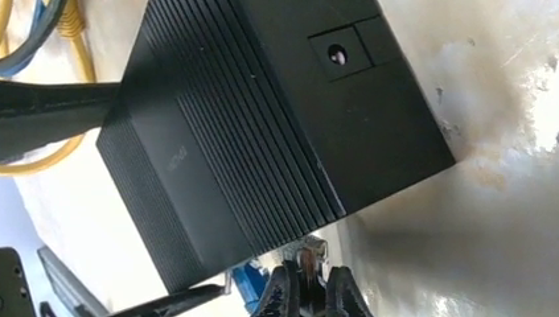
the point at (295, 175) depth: 11 centimetres
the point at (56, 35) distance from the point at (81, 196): 15 centimetres
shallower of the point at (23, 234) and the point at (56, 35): the point at (56, 35)
